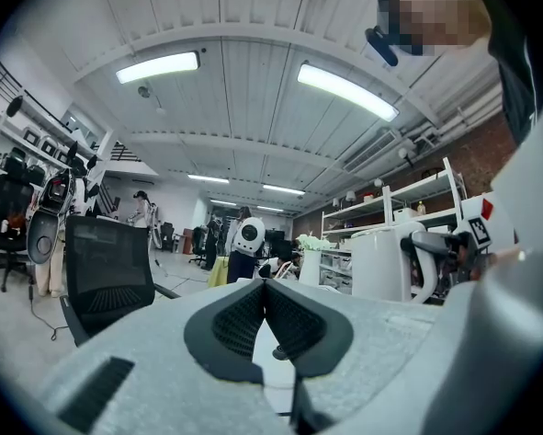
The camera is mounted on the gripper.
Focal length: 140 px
Prompt: From the viewpoint of this shot, is the point at (307, 116) under 1 metre away? Return a boolean.
Response: false

Prompt: I want to know how far the point at (285, 120) is from the camera.
Response: Maybe 1.98 metres.

Prompt: how far between the point at (285, 120) and the point at (161, 122)
Response: My estimate is 2.49 metres.

Prompt: How far does the point at (158, 170) lie from the point of view of this shot?
Response: It's roughly 3.71 metres from the lens.

Prompt: I'm checking: the point at (246, 199) further than 10 metres from the camera? Return a boolean.
Response: false

Prompt: If you measured straight from the point at (158, 170) to the point at (246, 199) with a ruler, what would you get?
Response: I'd say 3.32 metres.

